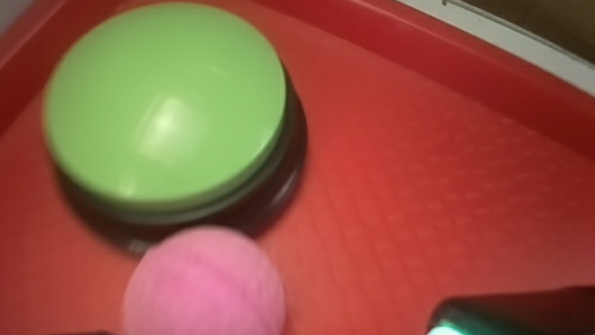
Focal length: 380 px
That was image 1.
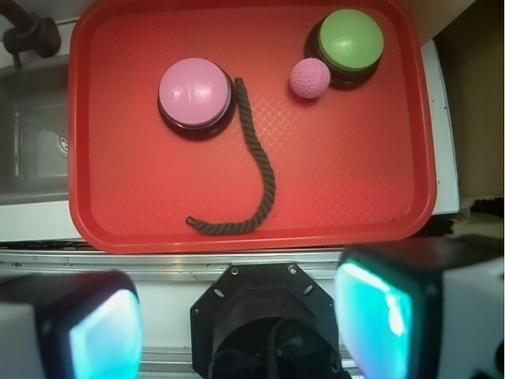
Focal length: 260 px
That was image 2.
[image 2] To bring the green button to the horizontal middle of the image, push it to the left.
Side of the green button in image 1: left.
